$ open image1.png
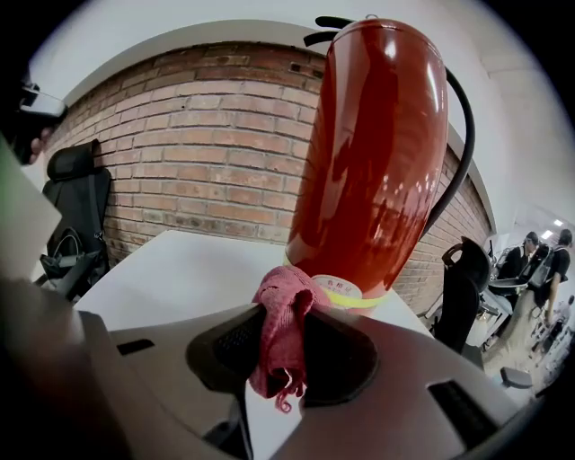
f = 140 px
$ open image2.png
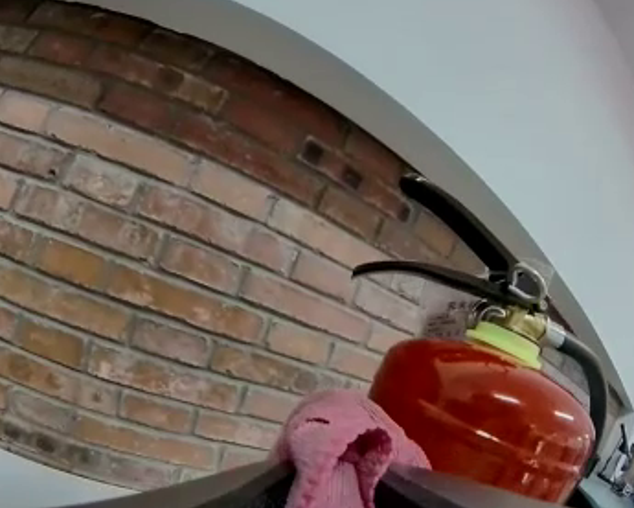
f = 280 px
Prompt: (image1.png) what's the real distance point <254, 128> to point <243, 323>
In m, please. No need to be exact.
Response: 0.48 meters

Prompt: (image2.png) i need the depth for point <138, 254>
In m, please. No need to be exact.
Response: Looks like 0.36 meters.

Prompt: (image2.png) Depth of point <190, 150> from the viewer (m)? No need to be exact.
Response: It's about 0.40 meters away.

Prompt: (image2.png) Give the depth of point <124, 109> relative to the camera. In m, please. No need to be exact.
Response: The camera is 0.36 meters from point <124, 109>.

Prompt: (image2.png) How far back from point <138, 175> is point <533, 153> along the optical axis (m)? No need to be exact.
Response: 0.09 meters.

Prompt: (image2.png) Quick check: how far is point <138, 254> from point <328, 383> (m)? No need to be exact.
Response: 0.37 meters or so.

